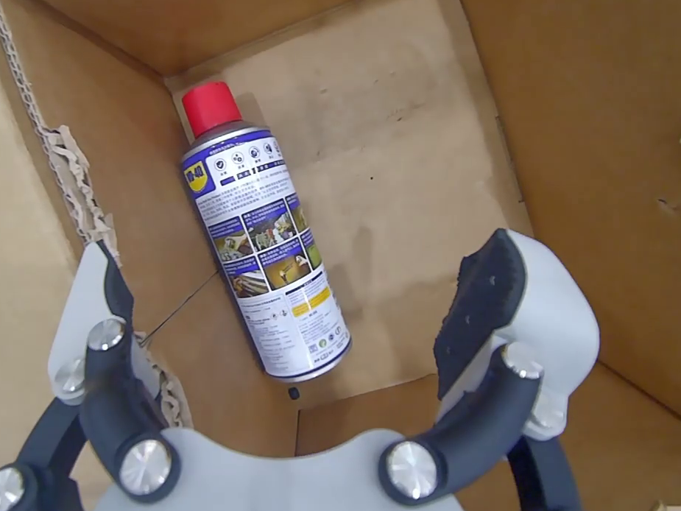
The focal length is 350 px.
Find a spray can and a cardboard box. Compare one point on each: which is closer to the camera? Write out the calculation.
Spray can: pixel (262, 249), depth ≈ 20.6 cm
Cardboard box: pixel (581, 70), depth ≈ 15.7 cm
Comparison: 15.7 < 20.6
Closer: cardboard box
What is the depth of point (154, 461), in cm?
5.8
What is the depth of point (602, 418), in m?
0.186
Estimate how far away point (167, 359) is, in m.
0.143
